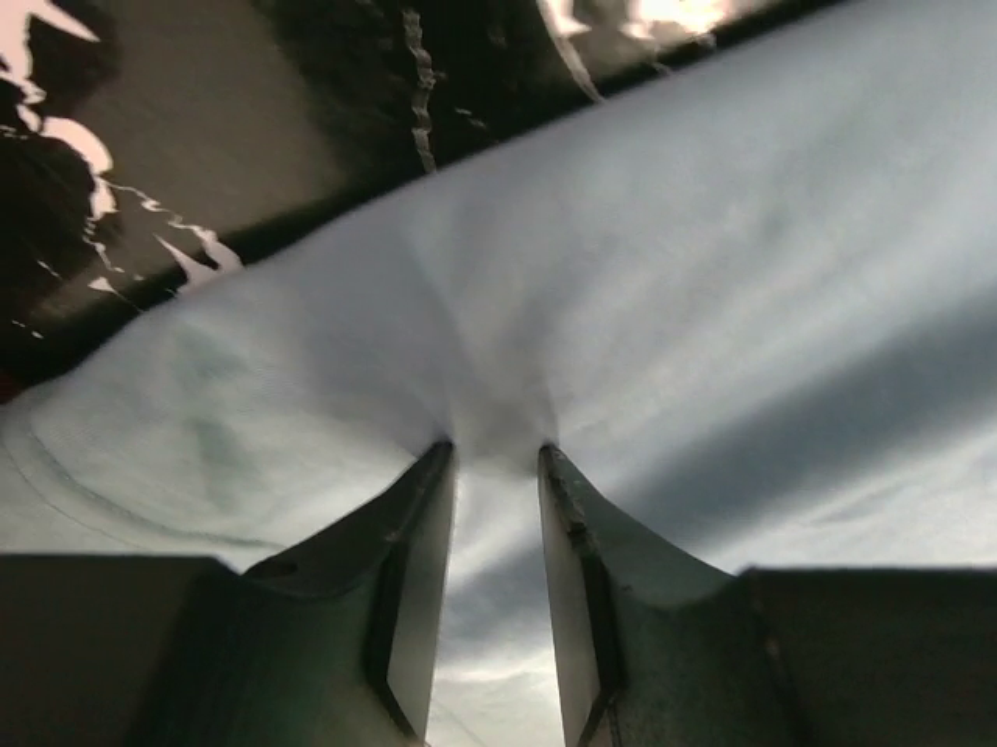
[request] Tell me the sideways offset of the cloth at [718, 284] relative to the end effector.
[reply] Right 4.4 centimetres.
[request] How far forward is the cloth, measured from the fingertips along where the gripper points?
[reply] Approx. 0.8 centimetres.
